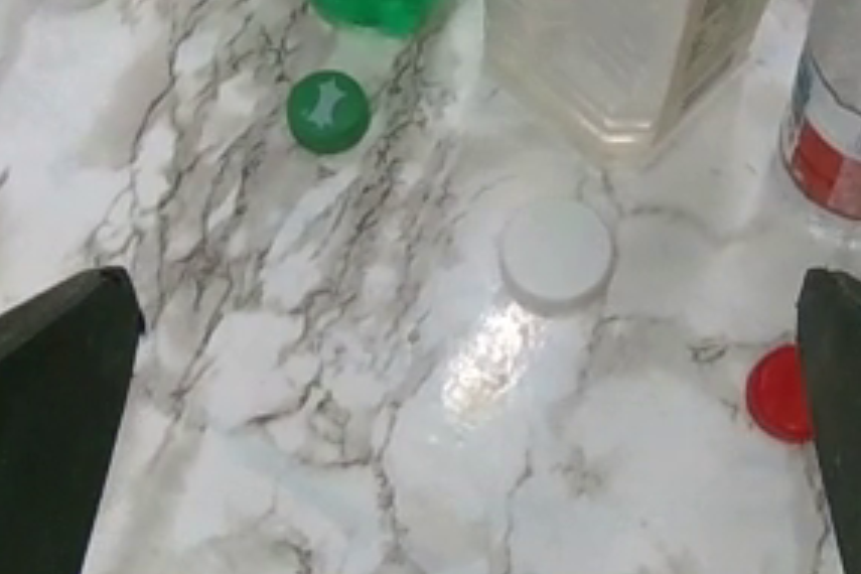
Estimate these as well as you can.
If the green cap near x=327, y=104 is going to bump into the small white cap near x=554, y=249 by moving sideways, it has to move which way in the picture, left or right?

Right

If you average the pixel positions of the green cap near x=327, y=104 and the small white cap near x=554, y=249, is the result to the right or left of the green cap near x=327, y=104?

Right

